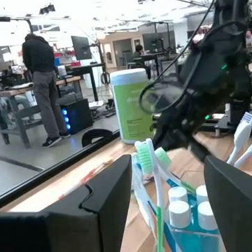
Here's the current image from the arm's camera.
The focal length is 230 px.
Operator: Could you work out how far sideways the hand must move to line up with the cup at [179, 209], in inches?
Robot: Around 0.8 inches to the right.
Operator: How far forward must the end effector still travel before its fingertips come level with the cup at [179, 209], in inches?
Robot: Approximately 4.2 inches.
Operator: Vertical offset of the cup at [179, 209] w.r.t. gripper axis, tool frame. I need it in inches.
Robot: Looks like 4.5 inches down.
